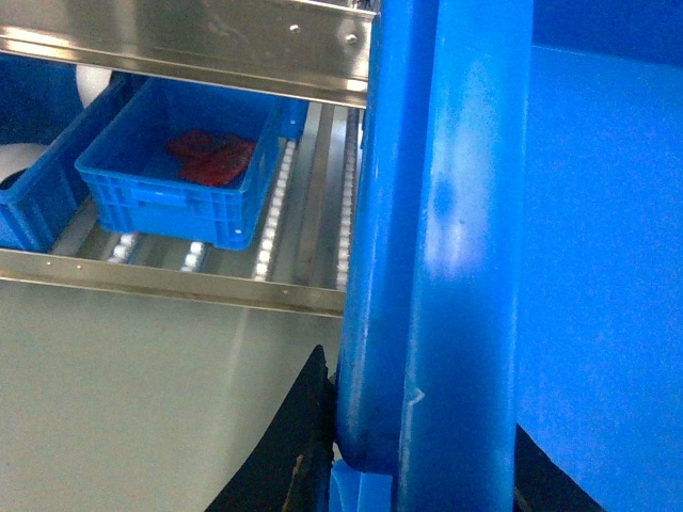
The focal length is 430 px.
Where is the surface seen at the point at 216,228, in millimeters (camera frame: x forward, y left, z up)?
(865, 272, 74)

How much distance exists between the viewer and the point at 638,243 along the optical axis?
0.234 metres

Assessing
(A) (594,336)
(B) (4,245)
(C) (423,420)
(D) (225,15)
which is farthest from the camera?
(B) (4,245)

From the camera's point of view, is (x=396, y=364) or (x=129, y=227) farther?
(x=129, y=227)

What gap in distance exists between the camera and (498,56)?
0.212 feet

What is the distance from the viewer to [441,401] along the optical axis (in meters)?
0.061

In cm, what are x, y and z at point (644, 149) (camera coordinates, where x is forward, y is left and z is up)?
(24.2, -16.5, 6.6)

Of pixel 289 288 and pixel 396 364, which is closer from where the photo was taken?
pixel 396 364

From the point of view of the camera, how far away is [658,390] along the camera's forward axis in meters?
0.218

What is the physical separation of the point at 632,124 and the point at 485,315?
24.5 cm

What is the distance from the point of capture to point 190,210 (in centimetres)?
83.8

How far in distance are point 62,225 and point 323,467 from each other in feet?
3.114

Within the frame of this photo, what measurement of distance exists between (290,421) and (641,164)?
256 millimetres

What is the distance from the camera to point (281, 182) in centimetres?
106.9

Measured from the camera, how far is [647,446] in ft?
0.695

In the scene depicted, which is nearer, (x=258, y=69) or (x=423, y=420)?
(x=423, y=420)

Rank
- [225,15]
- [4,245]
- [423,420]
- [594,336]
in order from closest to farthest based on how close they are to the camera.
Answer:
[423,420] → [594,336] → [225,15] → [4,245]

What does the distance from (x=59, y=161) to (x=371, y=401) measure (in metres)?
0.938

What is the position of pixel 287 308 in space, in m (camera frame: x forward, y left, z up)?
(0.906, 0.135, -0.091)

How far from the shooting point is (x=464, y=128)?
0.211ft

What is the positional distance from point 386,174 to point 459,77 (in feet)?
0.061

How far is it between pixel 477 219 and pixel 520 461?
3.7 cm

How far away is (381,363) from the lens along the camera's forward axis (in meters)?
0.072
